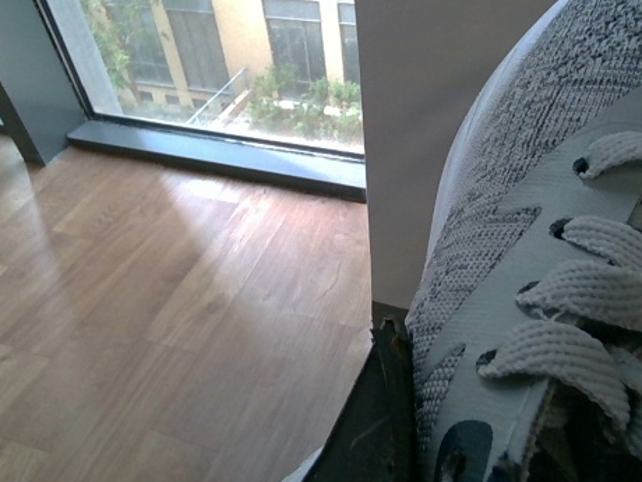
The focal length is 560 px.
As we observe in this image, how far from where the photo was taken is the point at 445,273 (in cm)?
9.5

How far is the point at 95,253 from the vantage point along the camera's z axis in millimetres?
1285

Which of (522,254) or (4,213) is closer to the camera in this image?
(522,254)

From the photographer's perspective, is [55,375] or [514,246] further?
[55,375]

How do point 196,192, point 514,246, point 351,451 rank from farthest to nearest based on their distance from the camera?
point 196,192 > point 514,246 > point 351,451

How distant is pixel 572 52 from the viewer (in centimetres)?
11.0

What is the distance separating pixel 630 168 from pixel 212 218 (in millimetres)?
1284

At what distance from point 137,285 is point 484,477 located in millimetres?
1198

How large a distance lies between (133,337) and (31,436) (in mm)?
226

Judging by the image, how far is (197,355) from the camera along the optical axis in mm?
1030

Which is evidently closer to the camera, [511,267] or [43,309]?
[511,267]

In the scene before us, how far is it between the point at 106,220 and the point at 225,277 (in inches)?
15.63

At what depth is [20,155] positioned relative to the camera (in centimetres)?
165.7

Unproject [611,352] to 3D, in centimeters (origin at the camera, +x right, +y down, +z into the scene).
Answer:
(4.0, 1.5, 7.5)

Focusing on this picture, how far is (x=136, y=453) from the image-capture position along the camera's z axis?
0.896 meters

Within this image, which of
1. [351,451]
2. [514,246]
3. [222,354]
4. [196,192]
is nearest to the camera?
[351,451]

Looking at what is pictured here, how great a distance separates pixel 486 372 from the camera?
0.073 meters

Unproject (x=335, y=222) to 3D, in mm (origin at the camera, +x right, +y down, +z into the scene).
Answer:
(35, -42, 1274)

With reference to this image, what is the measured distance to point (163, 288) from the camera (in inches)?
46.24

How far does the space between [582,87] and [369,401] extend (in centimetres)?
7.5

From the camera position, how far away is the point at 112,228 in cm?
135.0

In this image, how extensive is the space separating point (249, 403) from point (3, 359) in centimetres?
49.4

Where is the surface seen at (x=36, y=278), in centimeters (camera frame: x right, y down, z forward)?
(-61.2, 8.0, 124.0)
